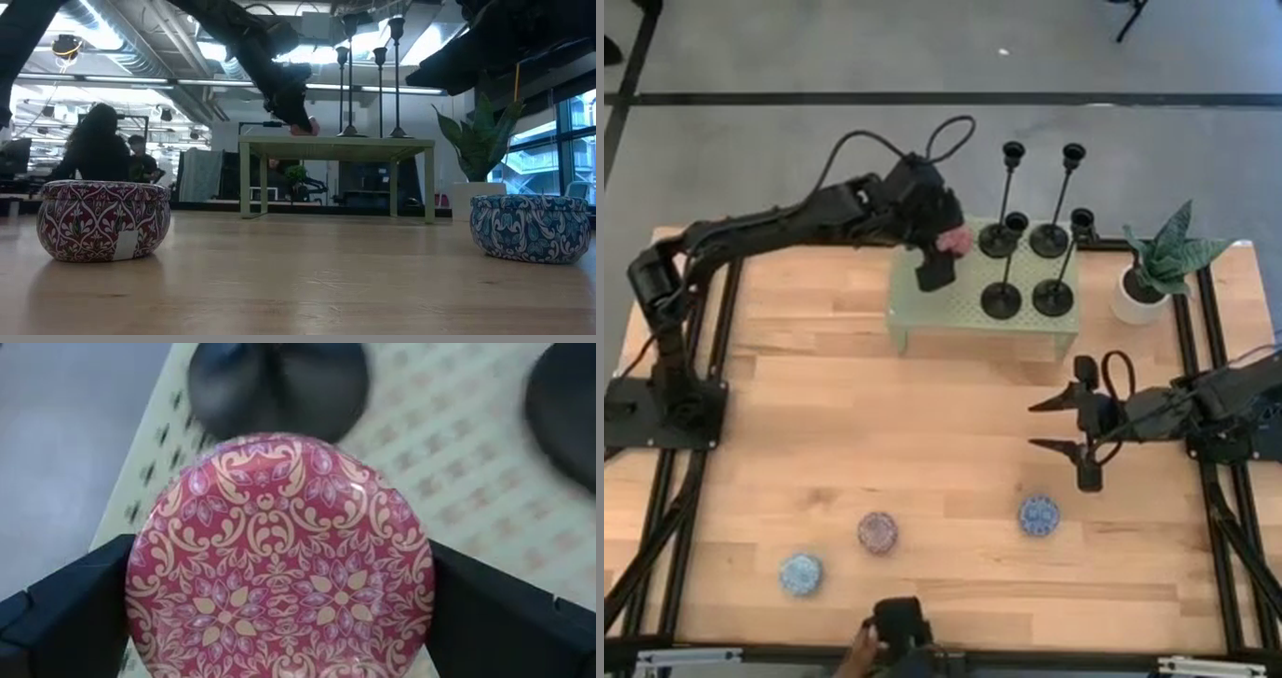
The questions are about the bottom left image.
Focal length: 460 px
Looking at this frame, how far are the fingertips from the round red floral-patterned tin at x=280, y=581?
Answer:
0.9 inches
